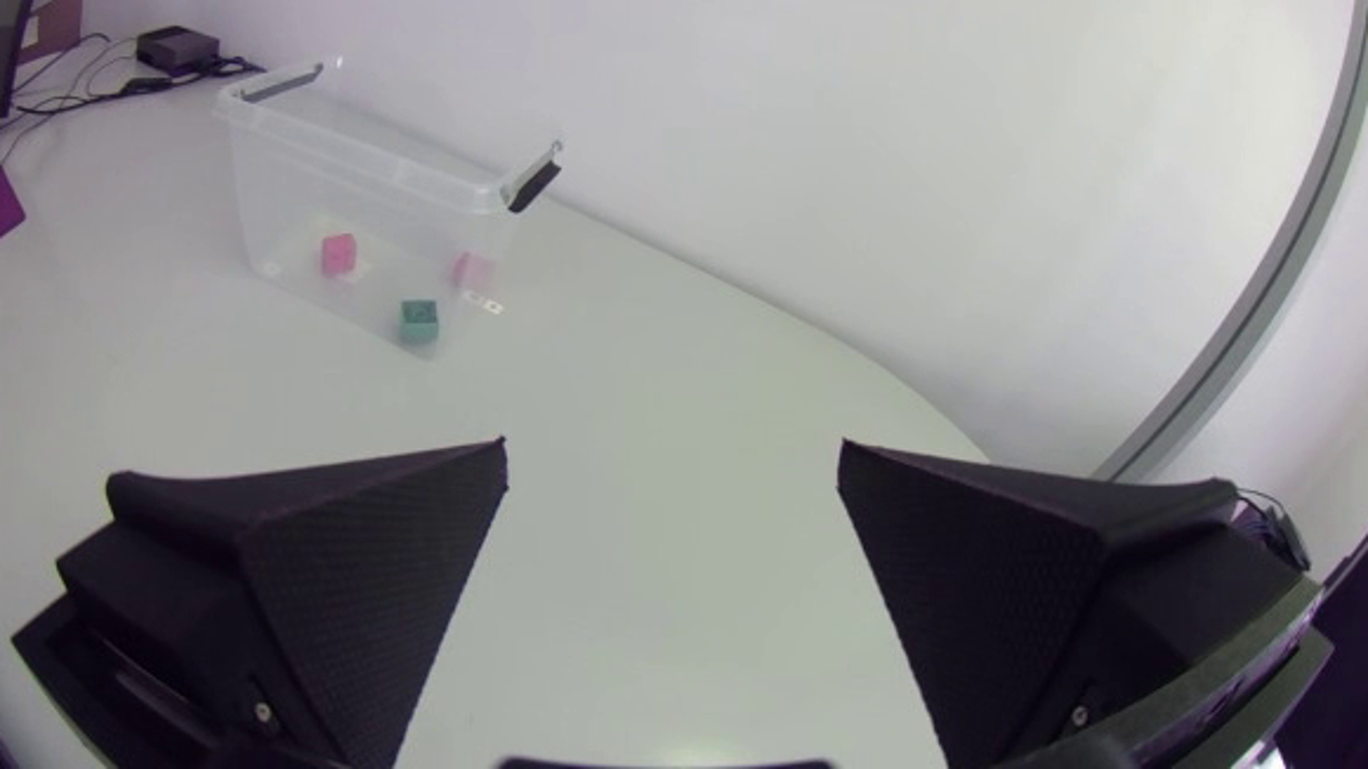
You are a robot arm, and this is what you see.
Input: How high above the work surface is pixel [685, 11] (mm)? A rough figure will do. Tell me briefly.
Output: It's 306 millimetres up.
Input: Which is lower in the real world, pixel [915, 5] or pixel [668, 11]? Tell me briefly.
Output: Pixel [668, 11] is lower.
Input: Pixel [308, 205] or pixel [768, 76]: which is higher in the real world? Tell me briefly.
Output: It's pixel [768, 76].
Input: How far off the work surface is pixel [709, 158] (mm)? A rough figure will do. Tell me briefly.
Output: It's 142 millimetres up.
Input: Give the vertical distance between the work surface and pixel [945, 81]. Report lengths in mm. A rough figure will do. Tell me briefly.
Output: Its height is 375 millimetres.
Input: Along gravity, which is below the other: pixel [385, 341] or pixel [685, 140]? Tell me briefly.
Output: It's pixel [385, 341].
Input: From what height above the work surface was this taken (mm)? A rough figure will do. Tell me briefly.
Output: It's 333 millimetres up.
